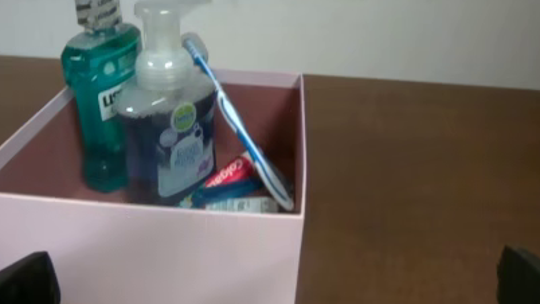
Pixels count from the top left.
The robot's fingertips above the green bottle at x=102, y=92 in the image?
no
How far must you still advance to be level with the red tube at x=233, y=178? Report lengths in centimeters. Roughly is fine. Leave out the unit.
24
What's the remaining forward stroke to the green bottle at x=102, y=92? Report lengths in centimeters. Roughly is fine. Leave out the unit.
24
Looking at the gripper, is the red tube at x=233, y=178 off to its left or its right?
left
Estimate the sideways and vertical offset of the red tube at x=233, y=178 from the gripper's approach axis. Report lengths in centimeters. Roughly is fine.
left by 3; down by 13
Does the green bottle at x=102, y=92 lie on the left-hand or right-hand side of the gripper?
left
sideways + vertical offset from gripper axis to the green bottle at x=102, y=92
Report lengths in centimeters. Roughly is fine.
left by 13; down by 5
